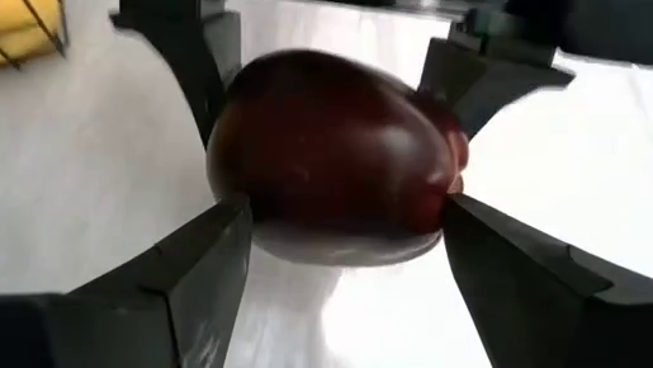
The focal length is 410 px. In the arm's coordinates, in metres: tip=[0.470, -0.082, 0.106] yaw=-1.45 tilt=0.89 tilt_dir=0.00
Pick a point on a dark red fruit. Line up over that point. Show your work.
Dark red fruit: at (330, 165)
Going straight down, the gripper lands at: (349, 211)
Error right in the picture ≈ -0.006 m
Error up in the picture ≈ 0.008 m
Picture right, in the arm's axes = (cos(yaw), sin(yaw)) = (cos(-1.45), sin(-1.45)) = (0.121, -0.993)
Picture up, in the arm's axes = (-sin(yaw), cos(yaw)) = (0.993, 0.121)
Move = error right × picture right + error up × picture up = -0.006 × (0.121, -0.993) + 0.008 × (0.993, 0.121) = (0.007, 0.007) m
Goal = tip + move = (0.470, -0.082) + (0.007, 0.007) = (0.477, -0.075) m
Distance to move = √(0.007² + 0.007²) = 0.010 m
Lined up already (within 0.02 m)? 0.010 < 0.02, so yes
